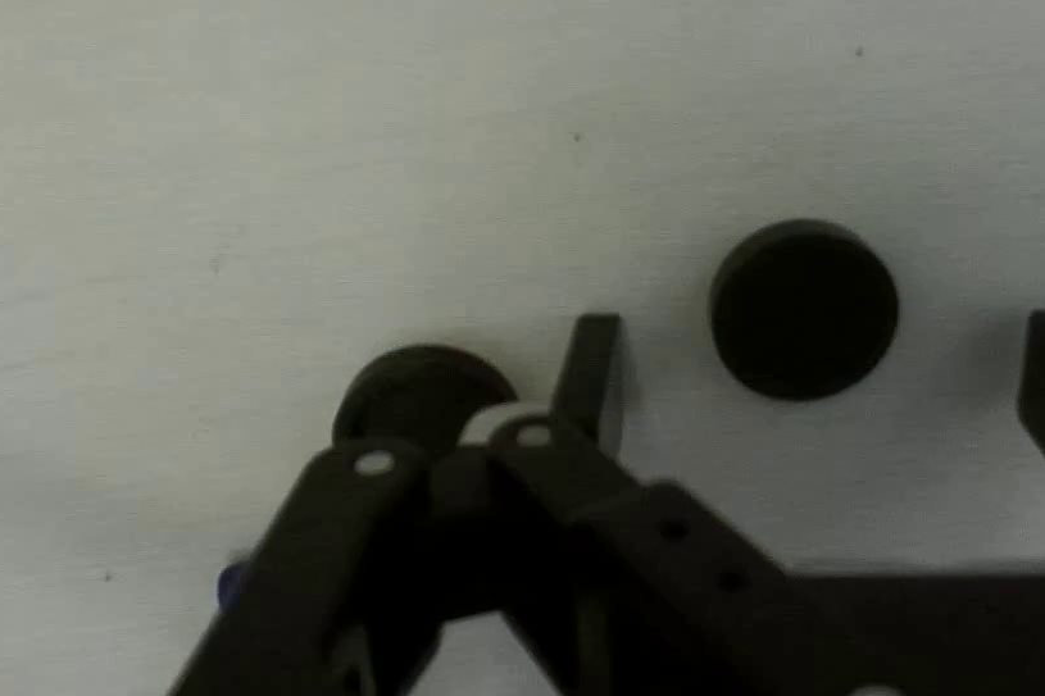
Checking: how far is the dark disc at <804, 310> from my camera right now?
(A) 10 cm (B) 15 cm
B
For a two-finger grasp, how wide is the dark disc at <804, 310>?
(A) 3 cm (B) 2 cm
A
